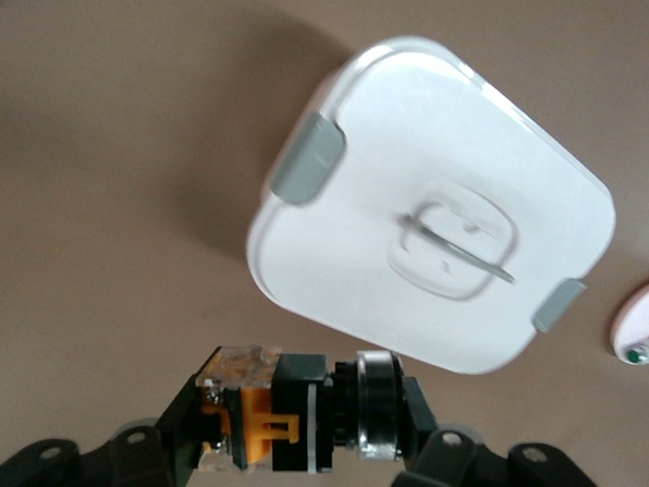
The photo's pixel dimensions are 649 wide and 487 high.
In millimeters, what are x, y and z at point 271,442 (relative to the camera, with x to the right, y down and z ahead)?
(-16, 60, 126)

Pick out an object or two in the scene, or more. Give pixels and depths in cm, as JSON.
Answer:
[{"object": "orange switch", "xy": [271, 422], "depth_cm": 12.5}, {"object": "box", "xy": [436, 243], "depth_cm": 36.7}]

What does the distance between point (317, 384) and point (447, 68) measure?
0.260 meters

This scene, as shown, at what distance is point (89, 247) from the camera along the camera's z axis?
0.448 meters

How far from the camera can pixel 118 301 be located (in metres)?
0.481

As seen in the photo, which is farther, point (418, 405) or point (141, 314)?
point (141, 314)

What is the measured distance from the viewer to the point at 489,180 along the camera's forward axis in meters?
0.352

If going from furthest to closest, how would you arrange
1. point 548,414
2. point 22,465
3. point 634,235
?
point 548,414, point 634,235, point 22,465

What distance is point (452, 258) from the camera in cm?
37.9

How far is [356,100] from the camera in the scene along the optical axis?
0.294 metres

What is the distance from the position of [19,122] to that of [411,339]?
16.34 inches

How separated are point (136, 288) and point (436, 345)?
1.099 feet

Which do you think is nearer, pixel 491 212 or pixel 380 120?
pixel 380 120

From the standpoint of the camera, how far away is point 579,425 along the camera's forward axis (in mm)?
841

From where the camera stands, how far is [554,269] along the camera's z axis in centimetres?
41.5

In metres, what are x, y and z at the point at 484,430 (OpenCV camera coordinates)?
(0.294, 0.346, 0.766)

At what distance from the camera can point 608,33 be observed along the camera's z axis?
48.8cm

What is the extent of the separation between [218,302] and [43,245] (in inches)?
7.57
